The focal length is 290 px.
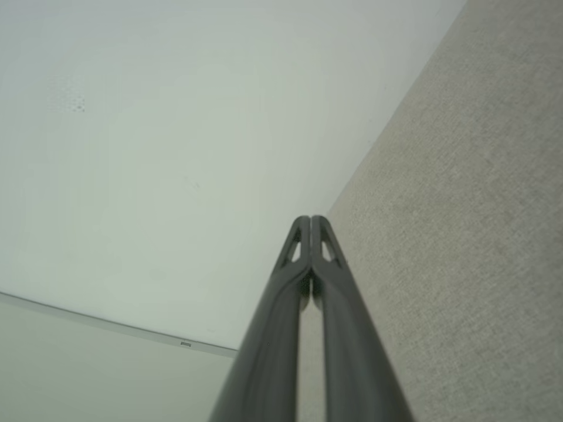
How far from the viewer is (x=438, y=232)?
0.674 ft

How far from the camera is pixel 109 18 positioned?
1.684ft

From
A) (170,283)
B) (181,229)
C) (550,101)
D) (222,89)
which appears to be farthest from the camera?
(170,283)

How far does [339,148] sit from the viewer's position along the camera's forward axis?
2.005 feet

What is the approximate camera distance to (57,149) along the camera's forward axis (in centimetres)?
67.8

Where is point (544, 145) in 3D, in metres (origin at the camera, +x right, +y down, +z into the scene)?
(0.150, -0.038, 0.147)

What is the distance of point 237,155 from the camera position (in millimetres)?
644

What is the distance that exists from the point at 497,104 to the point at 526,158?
5.8 cm

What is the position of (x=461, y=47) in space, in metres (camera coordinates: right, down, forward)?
(0.174, -0.159, 0.258)

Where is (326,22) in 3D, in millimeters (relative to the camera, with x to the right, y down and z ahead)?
(78, -324, 481)

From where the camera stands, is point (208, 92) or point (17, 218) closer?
point (208, 92)

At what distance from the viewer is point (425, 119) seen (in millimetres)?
275

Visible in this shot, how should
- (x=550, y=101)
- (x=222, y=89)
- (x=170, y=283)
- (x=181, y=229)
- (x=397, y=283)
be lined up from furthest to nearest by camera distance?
(x=170, y=283) > (x=181, y=229) > (x=222, y=89) > (x=397, y=283) > (x=550, y=101)

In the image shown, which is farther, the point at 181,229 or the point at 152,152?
the point at 181,229

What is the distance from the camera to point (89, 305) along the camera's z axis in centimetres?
103.3

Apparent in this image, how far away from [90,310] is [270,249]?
71.8 cm

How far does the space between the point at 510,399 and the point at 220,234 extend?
71.1cm

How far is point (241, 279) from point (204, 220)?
23.4 centimetres

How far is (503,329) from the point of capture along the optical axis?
0.458ft

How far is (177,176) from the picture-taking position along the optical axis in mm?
690

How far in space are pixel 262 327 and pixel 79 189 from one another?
83.7cm

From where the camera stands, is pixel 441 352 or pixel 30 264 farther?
pixel 30 264

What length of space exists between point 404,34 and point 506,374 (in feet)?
1.749
